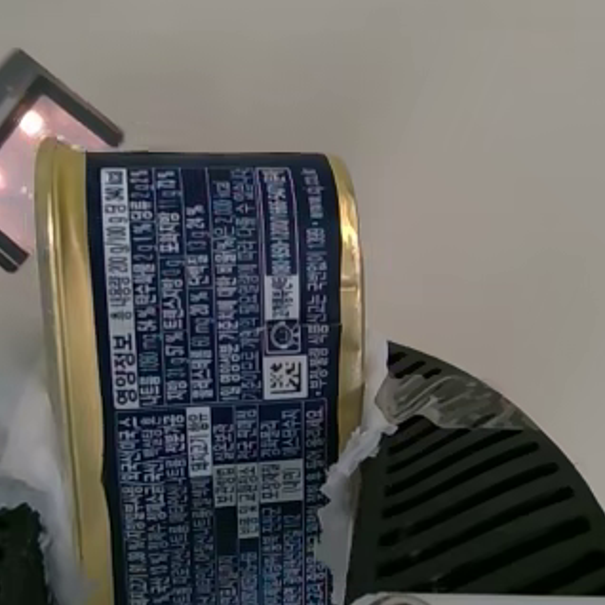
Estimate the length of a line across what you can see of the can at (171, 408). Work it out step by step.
Physical size ≈ 4.5 cm
Opposite edges: (56, 419), (361, 392)
Size in the image = √((361 − 56)² + (419 − 392)²) = 306 px
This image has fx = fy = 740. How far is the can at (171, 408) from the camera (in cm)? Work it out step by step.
Distance = focal length × physical size / size in the image = 740 × 4.5 / 306 = 10.9 cm
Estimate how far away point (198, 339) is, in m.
0.108
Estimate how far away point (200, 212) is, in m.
0.107
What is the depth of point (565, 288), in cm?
24.7
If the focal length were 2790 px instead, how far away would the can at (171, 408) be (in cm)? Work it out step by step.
Distance = focal length × physical size / size in the image = 2790 × 4.5 / 306 = 41.0 cm
